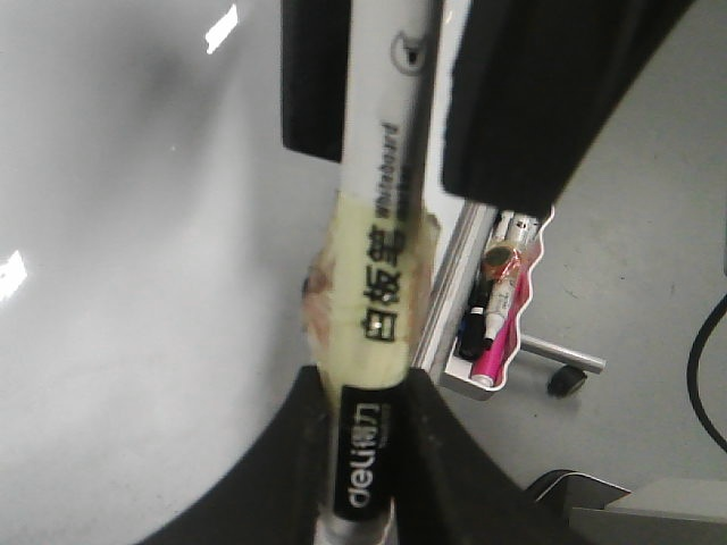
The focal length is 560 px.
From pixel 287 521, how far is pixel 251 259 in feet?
0.452

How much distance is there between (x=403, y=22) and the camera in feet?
0.267

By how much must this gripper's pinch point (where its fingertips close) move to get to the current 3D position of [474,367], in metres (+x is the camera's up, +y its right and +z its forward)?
(-0.049, 0.077, 0.275)

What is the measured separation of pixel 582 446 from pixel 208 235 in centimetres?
106.9

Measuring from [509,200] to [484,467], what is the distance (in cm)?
3.9

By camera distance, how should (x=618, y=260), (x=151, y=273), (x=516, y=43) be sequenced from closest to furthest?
(x=516, y=43) < (x=151, y=273) < (x=618, y=260)

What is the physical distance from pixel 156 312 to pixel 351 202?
0.115m

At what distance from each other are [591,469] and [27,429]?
109.3cm

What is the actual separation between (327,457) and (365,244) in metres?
0.037

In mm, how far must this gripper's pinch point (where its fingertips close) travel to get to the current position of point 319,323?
26

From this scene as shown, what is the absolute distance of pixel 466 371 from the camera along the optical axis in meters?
0.389

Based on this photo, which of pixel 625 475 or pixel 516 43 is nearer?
pixel 516 43

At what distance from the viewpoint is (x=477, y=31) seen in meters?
0.075

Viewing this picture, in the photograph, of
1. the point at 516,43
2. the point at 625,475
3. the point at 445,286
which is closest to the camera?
the point at 516,43

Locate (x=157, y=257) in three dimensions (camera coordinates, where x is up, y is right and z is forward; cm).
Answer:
(-0.2, -6.7, 18.3)

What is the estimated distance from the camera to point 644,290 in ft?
4.179

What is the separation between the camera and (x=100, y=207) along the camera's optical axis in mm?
176

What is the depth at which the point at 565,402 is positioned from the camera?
111.7 centimetres

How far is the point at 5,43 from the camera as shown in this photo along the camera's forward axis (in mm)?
160

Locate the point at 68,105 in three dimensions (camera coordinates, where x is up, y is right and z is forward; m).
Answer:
(0.043, -0.088, 0.169)

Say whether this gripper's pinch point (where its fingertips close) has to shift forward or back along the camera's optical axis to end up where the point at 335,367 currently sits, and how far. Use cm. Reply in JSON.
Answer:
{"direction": "back", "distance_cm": 1.9}

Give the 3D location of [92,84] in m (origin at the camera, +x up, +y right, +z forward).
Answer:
(0.051, -0.084, 0.174)

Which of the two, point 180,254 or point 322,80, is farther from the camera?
point 180,254

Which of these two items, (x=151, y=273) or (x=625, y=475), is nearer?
(x=151, y=273)

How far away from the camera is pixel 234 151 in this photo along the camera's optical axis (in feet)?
0.652

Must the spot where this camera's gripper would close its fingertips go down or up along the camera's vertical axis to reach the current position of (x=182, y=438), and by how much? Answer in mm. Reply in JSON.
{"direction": "down", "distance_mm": 25}

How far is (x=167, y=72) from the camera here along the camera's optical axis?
0.189m
